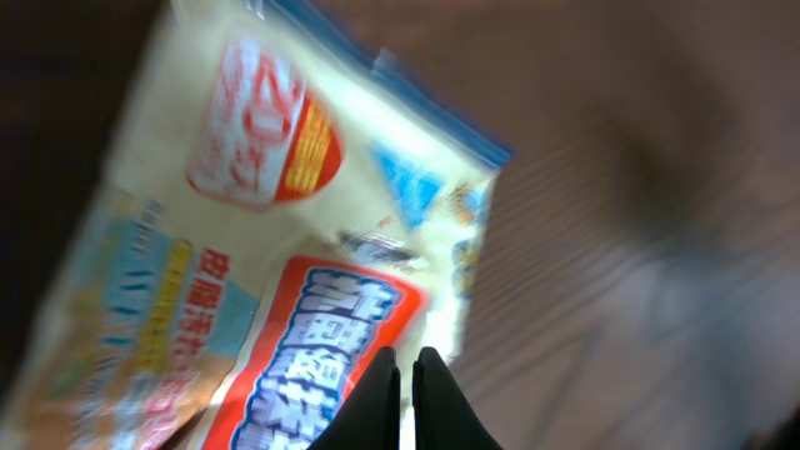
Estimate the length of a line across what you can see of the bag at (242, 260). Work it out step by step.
Real span ~ 13.9 cm
Edges: (95, 201), (457, 348)
Span in pixels = sqrt((457 - 95)**2 + (348 - 201)**2) = 391 px
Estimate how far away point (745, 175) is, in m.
0.307
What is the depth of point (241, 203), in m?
0.130
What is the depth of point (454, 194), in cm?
17.0
